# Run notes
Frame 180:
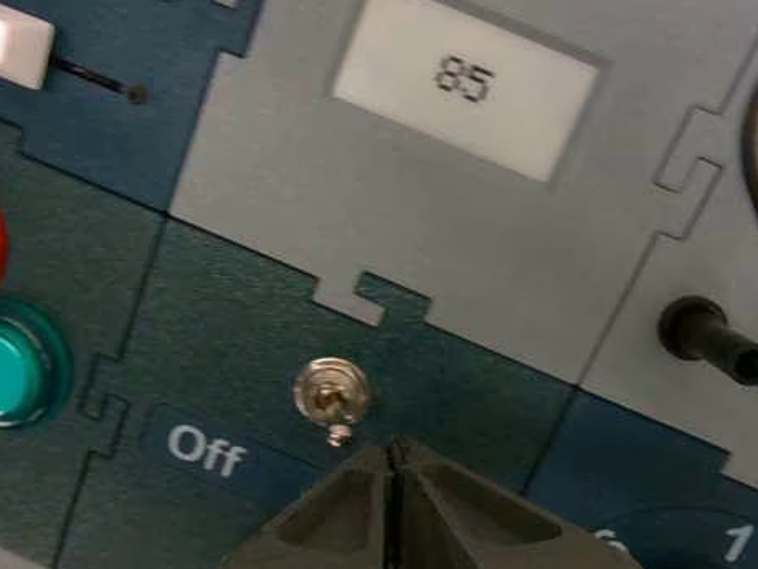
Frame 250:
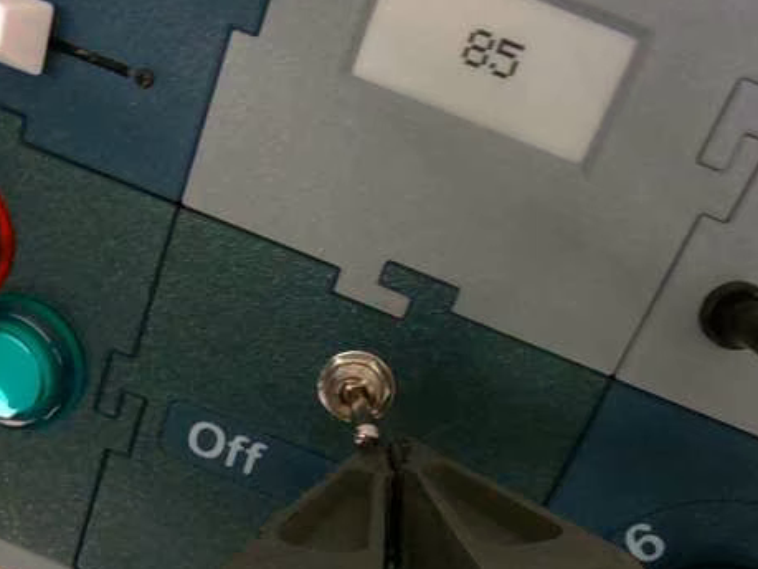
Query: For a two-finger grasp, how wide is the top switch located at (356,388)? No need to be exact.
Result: The top switch located at (356,388): about 2 centimetres.
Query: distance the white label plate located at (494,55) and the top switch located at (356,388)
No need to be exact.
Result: Roughly 7 centimetres in a straight line.
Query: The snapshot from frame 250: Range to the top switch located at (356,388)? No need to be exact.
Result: Close to 16 centimetres.
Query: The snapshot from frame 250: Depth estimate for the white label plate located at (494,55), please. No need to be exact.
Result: About 13 centimetres from the camera.
